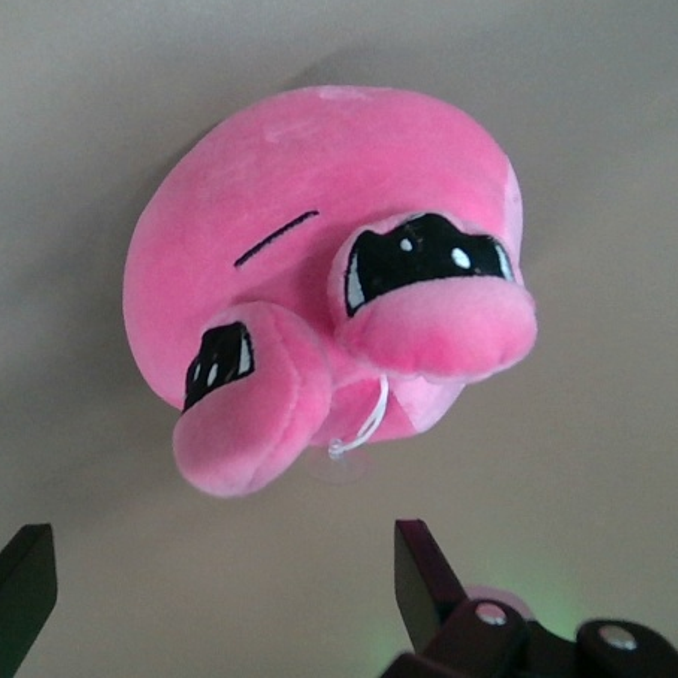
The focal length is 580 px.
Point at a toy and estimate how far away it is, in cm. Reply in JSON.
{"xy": [324, 275], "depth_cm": 18.0}
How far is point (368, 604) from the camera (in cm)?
49.4
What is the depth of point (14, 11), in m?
0.270
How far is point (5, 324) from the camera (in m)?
0.350
